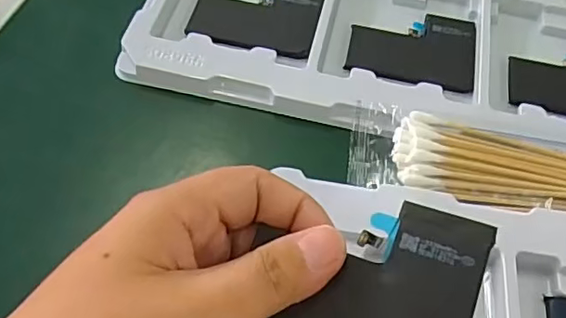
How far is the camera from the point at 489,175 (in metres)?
0.282

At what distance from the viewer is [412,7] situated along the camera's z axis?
1.193 feet

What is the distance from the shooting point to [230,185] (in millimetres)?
189

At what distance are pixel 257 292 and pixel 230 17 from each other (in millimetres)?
220

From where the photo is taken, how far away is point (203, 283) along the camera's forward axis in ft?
0.536

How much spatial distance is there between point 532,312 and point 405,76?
15.0cm

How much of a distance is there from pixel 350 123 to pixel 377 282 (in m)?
0.129

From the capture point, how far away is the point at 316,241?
182 millimetres

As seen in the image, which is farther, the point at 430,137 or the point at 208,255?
the point at 430,137

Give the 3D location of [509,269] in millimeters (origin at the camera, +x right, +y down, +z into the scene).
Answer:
(96, 47, 233)

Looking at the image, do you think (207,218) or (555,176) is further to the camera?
(555,176)

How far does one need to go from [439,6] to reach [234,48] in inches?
5.62

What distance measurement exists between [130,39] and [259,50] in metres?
0.074

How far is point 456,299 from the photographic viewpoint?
0.176 meters

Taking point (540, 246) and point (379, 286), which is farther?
point (540, 246)

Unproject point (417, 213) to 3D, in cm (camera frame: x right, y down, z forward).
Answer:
(4.6, 1.9, 18.9)

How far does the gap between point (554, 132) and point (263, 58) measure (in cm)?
16.8

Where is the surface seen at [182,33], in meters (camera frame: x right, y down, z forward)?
(-0.060, -0.075, 0.333)

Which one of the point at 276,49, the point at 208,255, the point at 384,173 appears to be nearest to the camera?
the point at 208,255

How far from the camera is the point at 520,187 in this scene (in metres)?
0.280

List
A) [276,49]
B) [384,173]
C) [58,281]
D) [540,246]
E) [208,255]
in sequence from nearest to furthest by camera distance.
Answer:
[58,281], [208,255], [540,246], [384,173], [276,49]

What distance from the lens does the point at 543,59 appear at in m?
0.347

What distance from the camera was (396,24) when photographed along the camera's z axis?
35.3 centimetres
